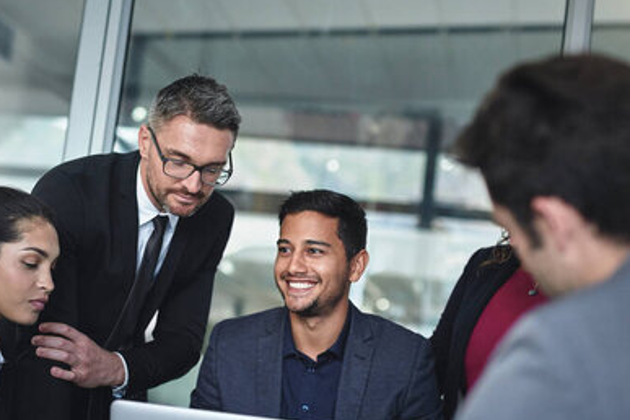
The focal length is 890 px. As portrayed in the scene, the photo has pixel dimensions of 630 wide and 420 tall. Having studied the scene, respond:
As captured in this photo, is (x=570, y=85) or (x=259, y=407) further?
(x=259, y=407)

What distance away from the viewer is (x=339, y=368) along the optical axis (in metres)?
2.78

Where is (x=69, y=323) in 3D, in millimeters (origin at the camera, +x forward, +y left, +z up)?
(2707, 760, -350)

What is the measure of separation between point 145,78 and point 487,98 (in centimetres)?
323

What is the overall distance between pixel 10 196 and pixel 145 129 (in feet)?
1.52

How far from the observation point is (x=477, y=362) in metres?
2.64

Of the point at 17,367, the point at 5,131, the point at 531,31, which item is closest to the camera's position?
the point at 17,367

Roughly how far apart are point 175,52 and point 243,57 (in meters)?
1.00

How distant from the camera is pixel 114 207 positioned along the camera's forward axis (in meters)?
2.83

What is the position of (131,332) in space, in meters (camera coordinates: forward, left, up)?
(2.84, 0.60, -0.40)

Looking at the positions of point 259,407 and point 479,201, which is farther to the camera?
point 479,201

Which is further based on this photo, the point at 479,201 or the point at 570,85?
the point at 479,201

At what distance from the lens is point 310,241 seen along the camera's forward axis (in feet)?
9.59

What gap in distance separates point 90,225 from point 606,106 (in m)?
1.93

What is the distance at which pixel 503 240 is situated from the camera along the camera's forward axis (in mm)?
2814

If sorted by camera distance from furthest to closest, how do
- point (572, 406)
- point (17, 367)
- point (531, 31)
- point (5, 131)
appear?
point (531, 31), point (5, 131), point (17, 367), point (572, 406)

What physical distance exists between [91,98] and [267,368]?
1.61m

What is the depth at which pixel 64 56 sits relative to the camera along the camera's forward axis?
3987 millimetres

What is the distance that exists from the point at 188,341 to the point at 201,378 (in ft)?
0.92

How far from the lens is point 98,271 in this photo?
280 cm

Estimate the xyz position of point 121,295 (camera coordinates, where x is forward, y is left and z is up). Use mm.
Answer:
(2809, 619, -273)

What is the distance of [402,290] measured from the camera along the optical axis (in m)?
6.12

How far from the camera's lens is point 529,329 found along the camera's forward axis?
3.74 ft
